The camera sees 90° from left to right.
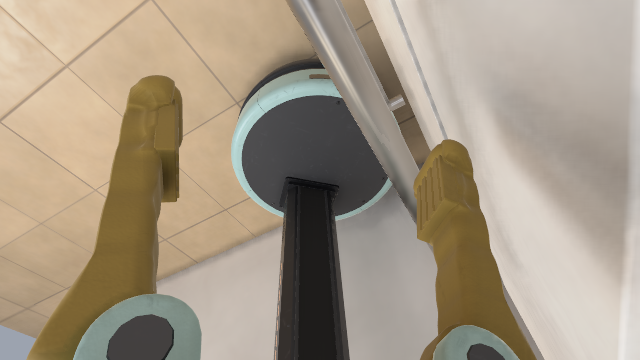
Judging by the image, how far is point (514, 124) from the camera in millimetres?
129

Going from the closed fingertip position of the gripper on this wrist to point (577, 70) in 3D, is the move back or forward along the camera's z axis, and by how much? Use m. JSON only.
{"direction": "back", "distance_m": 0.063}

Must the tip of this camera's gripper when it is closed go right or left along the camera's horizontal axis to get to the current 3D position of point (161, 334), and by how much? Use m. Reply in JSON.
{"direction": "left", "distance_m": 0.022}

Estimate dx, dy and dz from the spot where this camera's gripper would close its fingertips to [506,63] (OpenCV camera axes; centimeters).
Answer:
(6.7, -2.2, -2.6)

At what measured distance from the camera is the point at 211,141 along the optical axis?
3.163 ft

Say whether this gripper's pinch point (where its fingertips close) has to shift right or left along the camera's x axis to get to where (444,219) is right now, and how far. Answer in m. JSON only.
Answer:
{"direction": "right", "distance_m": 0.047}

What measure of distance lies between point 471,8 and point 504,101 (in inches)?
1.49

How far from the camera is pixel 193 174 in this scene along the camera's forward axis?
104.0 cm

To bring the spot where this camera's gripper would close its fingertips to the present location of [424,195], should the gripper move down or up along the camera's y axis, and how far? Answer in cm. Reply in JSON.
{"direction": "down", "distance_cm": 2.3}

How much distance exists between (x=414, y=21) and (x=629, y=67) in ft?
0.668

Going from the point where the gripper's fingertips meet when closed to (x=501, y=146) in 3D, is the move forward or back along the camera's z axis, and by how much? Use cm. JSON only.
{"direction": "forward", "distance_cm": 2.8}

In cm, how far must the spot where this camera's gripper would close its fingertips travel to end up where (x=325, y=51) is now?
6.1

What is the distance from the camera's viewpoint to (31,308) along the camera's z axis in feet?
4.915

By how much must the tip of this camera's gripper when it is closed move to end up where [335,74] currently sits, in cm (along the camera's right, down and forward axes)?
(1.2, -4.1, 4.2)

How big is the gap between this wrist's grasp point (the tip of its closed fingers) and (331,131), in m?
0.600

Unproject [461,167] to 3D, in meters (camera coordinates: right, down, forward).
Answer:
(0.056, -0.005, 0.126)

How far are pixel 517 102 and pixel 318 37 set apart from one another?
98 mm

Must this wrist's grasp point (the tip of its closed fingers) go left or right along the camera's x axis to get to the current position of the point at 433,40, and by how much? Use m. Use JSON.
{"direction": "right", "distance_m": 0.076}

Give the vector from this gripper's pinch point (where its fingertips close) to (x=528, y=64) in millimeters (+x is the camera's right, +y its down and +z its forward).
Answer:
(65, -17, -41)

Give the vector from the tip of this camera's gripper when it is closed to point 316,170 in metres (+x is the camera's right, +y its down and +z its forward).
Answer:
(-0.005, -0.007, 0.661)
